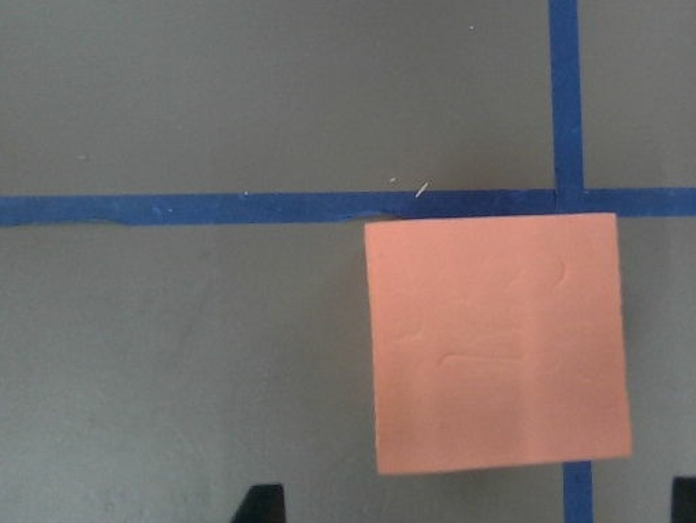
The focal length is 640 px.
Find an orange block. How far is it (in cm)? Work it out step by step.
Location: (498, 342)
Opposite edges: (491, 218), (505, 465)
Apparent size = sqrt((505 - 491)^2 + (465 - 218)^2) = 247 px
Real size: about 5.9 cm
Distance from the camera = focal length * real size / apparent size = 640 * 5.9 / 247 = 15.3 cm
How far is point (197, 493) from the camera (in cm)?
20.4
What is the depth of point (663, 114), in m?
0.215
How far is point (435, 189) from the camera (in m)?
0.209
